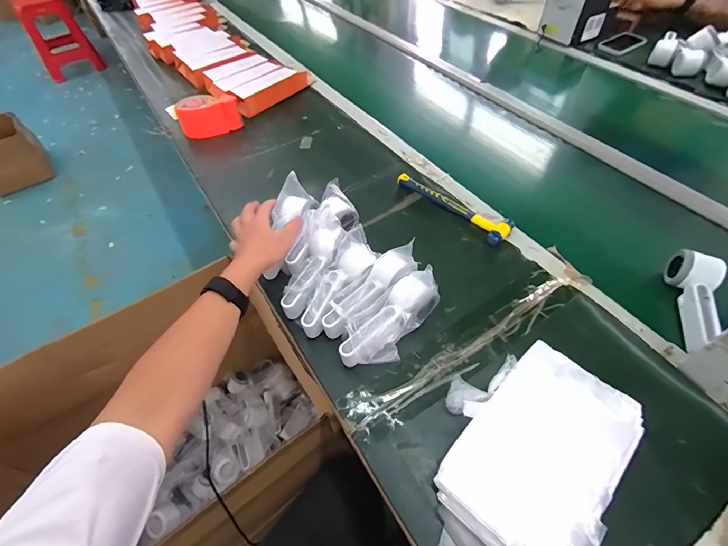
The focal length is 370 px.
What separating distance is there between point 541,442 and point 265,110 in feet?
3.134

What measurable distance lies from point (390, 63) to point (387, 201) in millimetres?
1601

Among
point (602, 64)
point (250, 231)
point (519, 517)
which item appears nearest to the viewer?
point (519, 517)

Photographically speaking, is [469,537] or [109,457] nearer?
[109,457]

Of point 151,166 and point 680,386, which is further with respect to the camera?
point 151,166

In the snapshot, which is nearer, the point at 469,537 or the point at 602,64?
the point at 469,537

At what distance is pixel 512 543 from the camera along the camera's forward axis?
1.206 feet

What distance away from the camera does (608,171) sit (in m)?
1.369

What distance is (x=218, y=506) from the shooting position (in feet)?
1.780

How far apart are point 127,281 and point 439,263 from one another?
5.851 feet

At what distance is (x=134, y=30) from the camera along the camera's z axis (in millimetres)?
1413

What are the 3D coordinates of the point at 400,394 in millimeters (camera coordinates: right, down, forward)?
(49, 163, 502)

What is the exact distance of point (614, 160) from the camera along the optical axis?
0.825 metres

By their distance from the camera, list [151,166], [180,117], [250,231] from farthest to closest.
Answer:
[151,166] → [180,117] → [250,231]

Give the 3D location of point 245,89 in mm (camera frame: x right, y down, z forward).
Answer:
(-304, -473, 964)

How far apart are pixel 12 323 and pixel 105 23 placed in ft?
4.424

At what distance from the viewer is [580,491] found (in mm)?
396

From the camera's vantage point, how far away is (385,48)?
1.943m

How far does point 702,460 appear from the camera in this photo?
43.4cm

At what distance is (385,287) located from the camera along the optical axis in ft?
1.862

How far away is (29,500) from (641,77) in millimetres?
1399

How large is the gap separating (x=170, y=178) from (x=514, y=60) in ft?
6.080

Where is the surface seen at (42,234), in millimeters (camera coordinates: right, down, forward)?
(-1575, -187, 1830)
